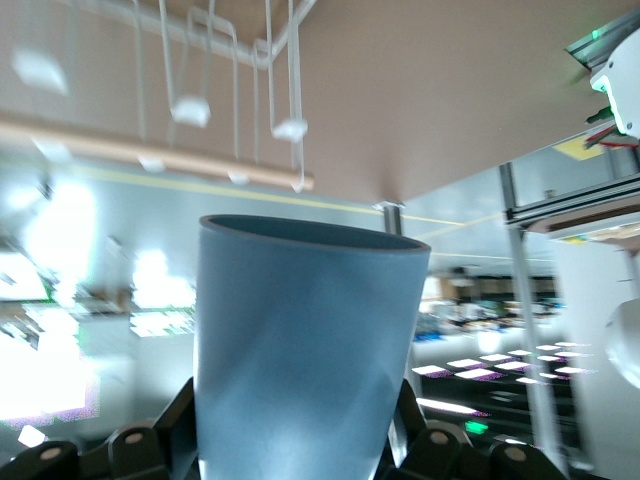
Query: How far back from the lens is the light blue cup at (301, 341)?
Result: Somewhere near 9.8 centimetres.
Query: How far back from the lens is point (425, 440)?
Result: Somewhere near 10.8 centimetres.
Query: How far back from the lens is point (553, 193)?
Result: Somewhere near 127.9 centimetres.
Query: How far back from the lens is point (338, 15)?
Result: Somewhere near 37.4 centimetres.
